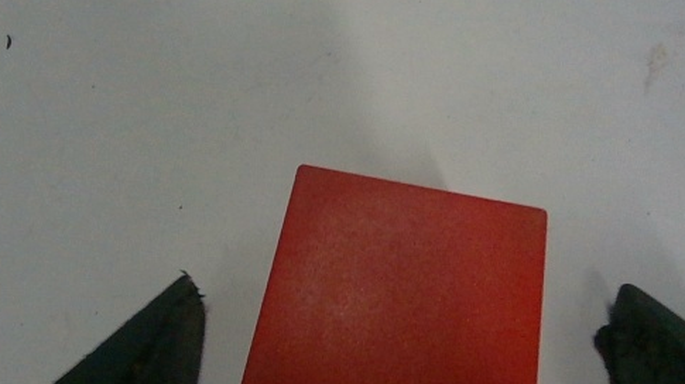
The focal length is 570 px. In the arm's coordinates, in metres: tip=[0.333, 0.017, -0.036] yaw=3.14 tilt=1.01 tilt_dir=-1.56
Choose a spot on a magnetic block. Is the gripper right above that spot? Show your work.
Magnetic block: pixel (398, 324)
Where the gripper would land: (404, 302)
Offset right in the image ~ -0.002 m
Offset up in the image ~ -0.008 m
Image right, in the arm's axes = (cos(yaw), sin(yaw)) = (cos(3.14), sin(3.14)) = (-1.000, 0.002)
Image up, in the arm's axes = (-sin(yaw), cos(yaw)) = (-0.002, -1.000)
Move = offset right * image right + offset up * image up = -0.002 * (-1.000, 0.002) + (-0.008) * (-0.002, -1.000) = (0.002, 0.008) m
Target = tip + move = (0.333, 0.017) + (0.002, 0.008) = (0.335, 0.025) m
Distance to move = sqrt(0.002**2 + 0.008**2) = 0.008 m
Lined up (within 0.02 m)? 0.008 < 0.02, so yes
